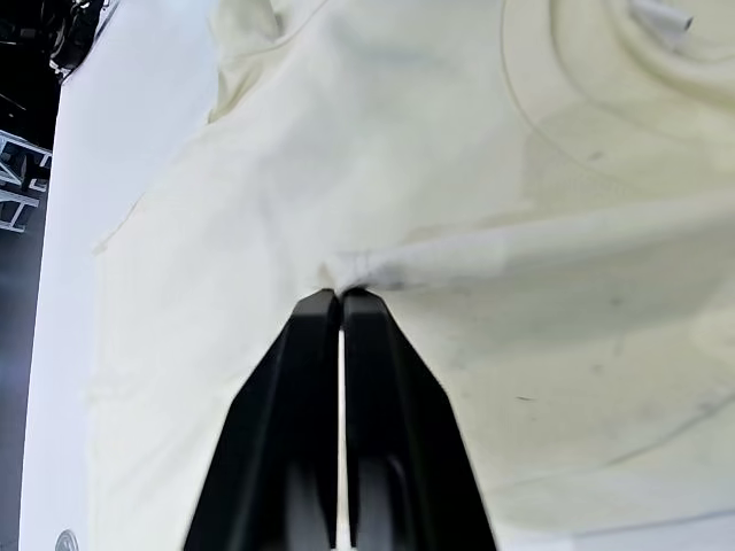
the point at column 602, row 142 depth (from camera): 11.5 cm
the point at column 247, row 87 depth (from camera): 24.6 cm
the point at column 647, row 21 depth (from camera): 11.3 cm
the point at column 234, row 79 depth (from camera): 25.4 cm
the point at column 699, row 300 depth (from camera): 9.0 cm
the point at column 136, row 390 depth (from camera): 26.9 cm
